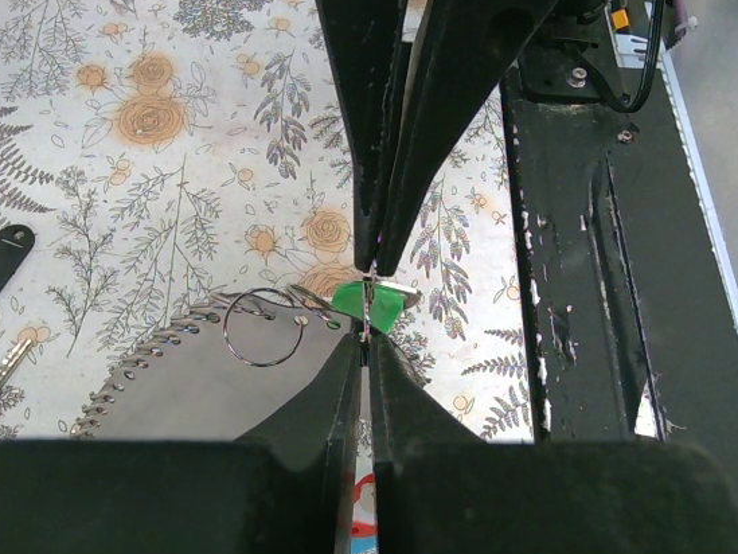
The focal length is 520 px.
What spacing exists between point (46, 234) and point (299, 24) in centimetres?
22.3

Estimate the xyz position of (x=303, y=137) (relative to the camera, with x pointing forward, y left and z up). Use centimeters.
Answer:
(33.8, 4.2, 9.0)

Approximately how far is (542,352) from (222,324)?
19.2cm

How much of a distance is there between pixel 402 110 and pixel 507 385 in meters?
0.20

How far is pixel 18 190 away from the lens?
0.31 meters

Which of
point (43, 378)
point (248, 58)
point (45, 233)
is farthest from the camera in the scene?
point (248, 58)

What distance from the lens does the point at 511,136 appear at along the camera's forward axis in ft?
1.15

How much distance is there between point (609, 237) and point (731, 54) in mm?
205

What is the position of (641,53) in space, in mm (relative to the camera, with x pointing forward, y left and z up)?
(388, -206, 169)

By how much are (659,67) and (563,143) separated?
112mm

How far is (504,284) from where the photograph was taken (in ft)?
1.00

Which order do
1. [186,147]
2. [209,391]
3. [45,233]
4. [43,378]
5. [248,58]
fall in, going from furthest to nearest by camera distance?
[248,58] → [186,147] → [45,233] → [43,378] → [209,391]

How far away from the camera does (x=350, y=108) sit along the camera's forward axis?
108 millimetres

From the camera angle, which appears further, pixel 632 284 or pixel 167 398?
pixel 632 284

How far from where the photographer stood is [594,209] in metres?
0.33

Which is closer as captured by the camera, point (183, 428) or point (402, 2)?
point (402, 2)

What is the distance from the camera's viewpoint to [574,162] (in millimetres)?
341

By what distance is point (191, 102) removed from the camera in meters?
0.34

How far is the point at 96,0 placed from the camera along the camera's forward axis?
1.238 feet

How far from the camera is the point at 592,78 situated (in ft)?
1.19

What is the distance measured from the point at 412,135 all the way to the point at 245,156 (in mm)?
239

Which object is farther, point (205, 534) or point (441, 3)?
point (441, 3)

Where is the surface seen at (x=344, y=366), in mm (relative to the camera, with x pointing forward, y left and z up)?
(117, 5, -20)
